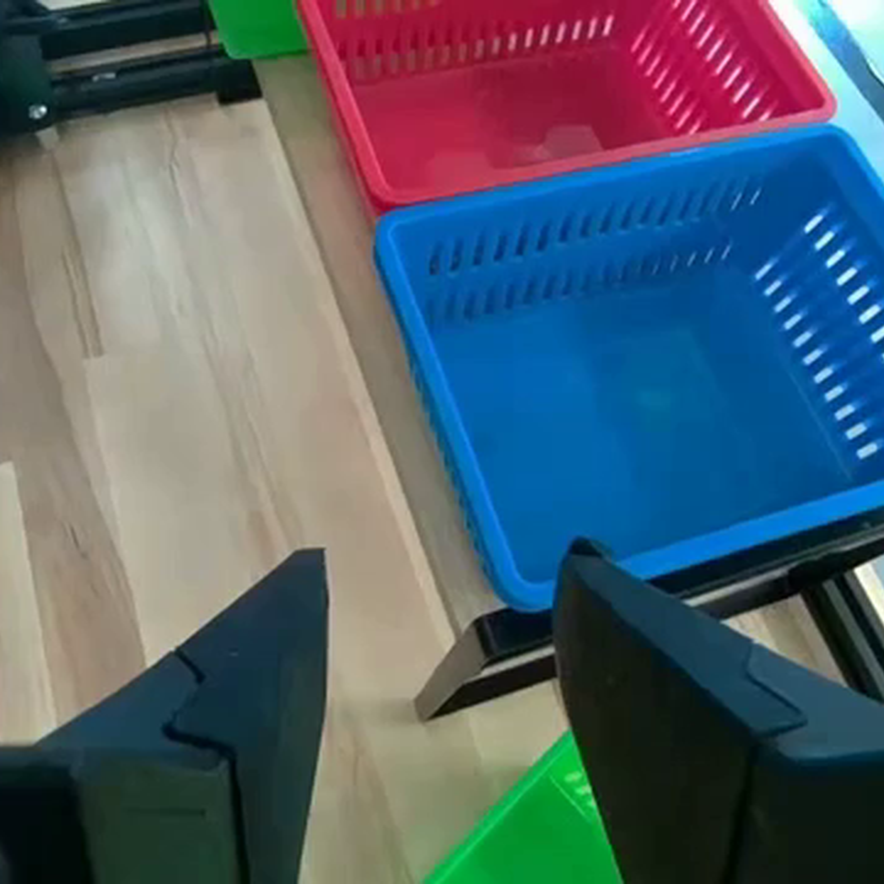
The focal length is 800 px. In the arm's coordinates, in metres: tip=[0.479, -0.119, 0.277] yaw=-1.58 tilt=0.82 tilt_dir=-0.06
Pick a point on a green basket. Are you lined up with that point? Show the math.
Green basket: pixel (538, 843)
Spot straight below the gripper: (370, 759)
Offset right in the image: about 0.075 m
Offset up in the image: about -0.035 m
Image right, in the arm's axes = (cos(yaw), sin(yaw)) = (cos(-1.58), sin(-1.58)) = (-0.009, -1.000)
Image up, in the arm's axes = (-sin(yaw), cos(yaw)) = (1.000, -0.009)
Move = offset right * image right + offset up * image up = 0.075 * (-0.009, -1.000) + (-0.035) * (1.000, -0.009) = (-0.036, -0.075) m
New position = tip + move = (0.479, -0.119) + (-0.036, -0.075) = (0.443, -0.194) m
Length of the move = sqrt((-0.036)^2 + (-0.075)^2) = 0.083 m
Lined up (within 0.02 m)? 0.083 >= 0.02, so no
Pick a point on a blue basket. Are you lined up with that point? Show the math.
Blue basket: pixel (708, 367)
Spot straight below the gripper: (370, 759)
Offset right in the image: about 0.159 m
Offset up in the image: about 0.171 m
Image right, in the arm's axes = (cos(yaw), sin(yaw)) = (cos(-1.58), sin(-1.58)) = (-0.009, -1.000)
Image up, in the arm's axes = (-sin(yaw), cos(yaw)) = (1.000, -0.009)
Move = offset right * image right + offset up * image up = 0.159 * (-0.009, -1.000) + 0.171 * (1.000, -0.009) = (0.170, -0.161) m
New position = tip + move = (0.479, -0.119) + (0.170, -0.161) = (0.649, -0.280) m
Length of the move = sqrt(0.170^2 + (-0.161)^2) = 0.234 m
Lined up (within 0.02 m)? 0.234 >= 0.02, so no
